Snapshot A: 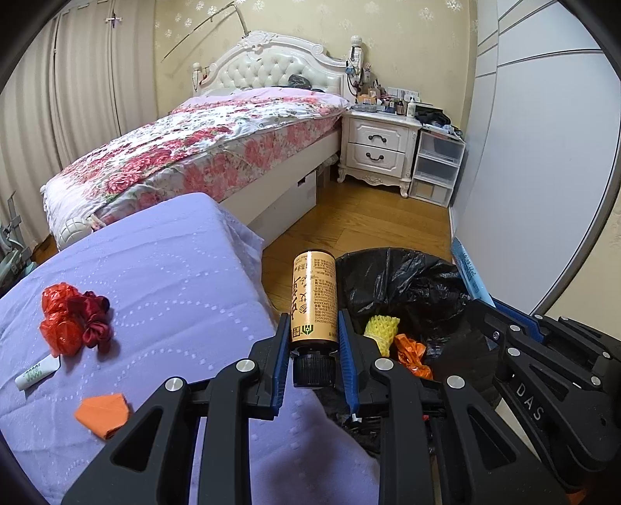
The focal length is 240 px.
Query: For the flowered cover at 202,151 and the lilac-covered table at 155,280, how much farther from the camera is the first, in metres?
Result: Around 0.405 meters.
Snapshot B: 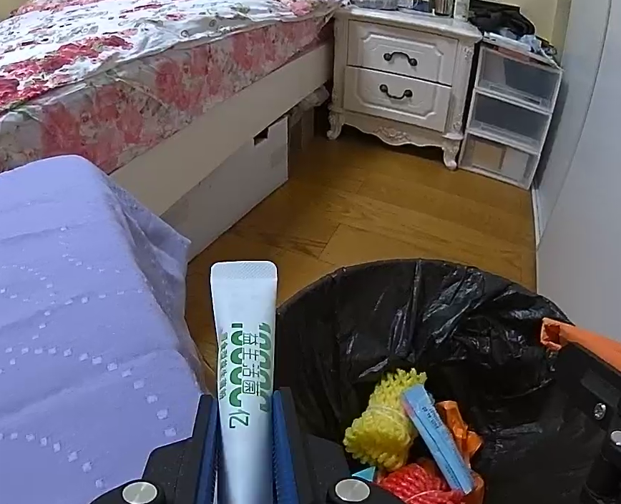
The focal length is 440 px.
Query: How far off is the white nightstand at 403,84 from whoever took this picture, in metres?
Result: Around 1.525 meters.
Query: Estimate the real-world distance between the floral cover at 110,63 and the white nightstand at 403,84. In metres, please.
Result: Around 1.147 meters.
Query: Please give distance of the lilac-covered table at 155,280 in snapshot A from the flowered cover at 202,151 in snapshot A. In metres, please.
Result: Around 0.557 meters.
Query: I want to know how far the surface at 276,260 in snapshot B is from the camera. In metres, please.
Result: Around 1.182 meters.
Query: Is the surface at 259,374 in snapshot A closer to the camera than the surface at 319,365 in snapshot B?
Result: Yes.
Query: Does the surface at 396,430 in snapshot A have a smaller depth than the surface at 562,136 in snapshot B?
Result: Yes.
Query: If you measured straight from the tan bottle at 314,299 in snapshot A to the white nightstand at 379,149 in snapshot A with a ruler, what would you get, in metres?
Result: Around 1.596 meters.
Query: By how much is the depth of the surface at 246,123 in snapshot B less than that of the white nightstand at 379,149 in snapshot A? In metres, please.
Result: 0.281 meters.
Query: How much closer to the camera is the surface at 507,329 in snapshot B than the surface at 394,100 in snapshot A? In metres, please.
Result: 1.095 meters.
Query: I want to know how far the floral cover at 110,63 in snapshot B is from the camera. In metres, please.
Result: Around 0.652 meters.
